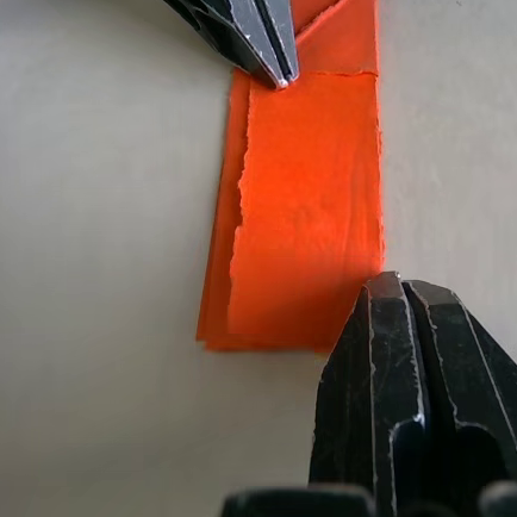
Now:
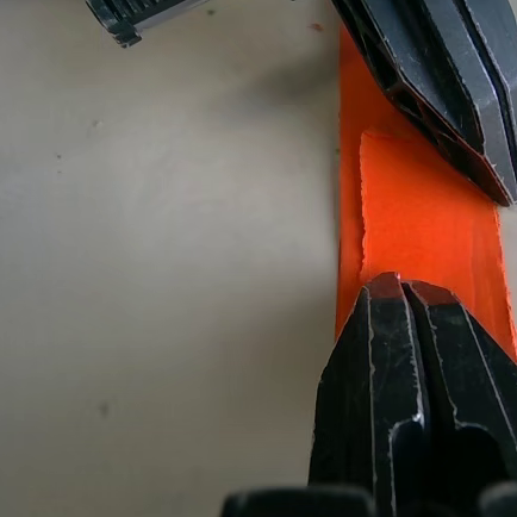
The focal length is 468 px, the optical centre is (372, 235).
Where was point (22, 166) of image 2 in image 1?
out of view
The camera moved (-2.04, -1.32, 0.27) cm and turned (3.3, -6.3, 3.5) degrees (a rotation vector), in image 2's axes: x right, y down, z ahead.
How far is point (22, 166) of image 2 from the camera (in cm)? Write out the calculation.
Same point in image 1: out of view, so can't triangulate
Estimated depth ≈ 13.0 cm
